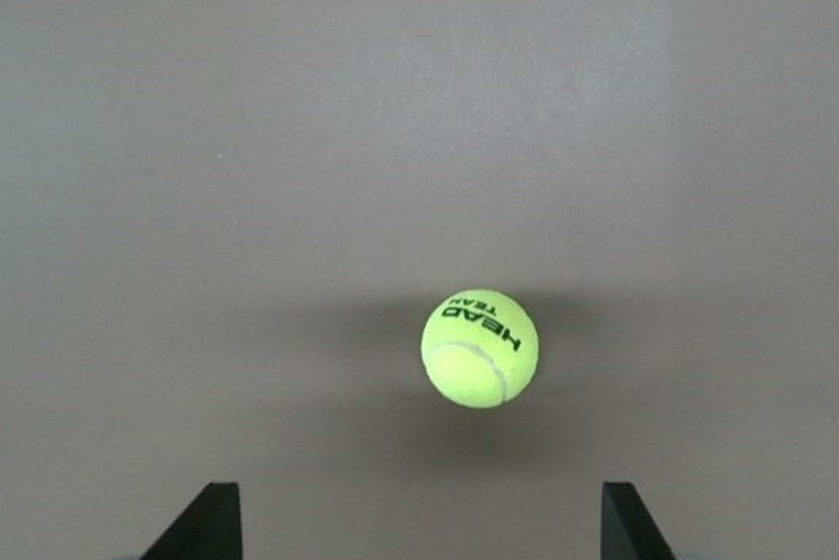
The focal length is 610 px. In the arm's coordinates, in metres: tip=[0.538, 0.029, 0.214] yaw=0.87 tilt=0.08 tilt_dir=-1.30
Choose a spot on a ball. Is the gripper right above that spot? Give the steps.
Ball: at (481, 348)
Going straight down, the gripper lands at: (456, 330)
Offset right in the image ≈ 0.013 m
Offset up in the image ≈ -0.008 m
Image right, in the arm's axes = (cos(yaw), sin(yaw)) = (cos(0.87), sin(0.87)) = (0.645, 0.764)
Image up, in the arm's axes = (-sin(yaw), cos(yaw)) = (-0.764, 0.645)
Move = offset right × image right + offset up × image up = 0.013 × (0.645, 0.764) + (-0.008) × (-0.764, 0.645) = (0.014, 0.005) m
New position = tip + move = (0.538, 0.029) + (0.014, 0.005) = (0.552, 0.034) m
Distance to move = √(0.014² + 0.005²) = 0.015 m
Lined up (within 0.02 m)? 0.015 < 0.02, so yes
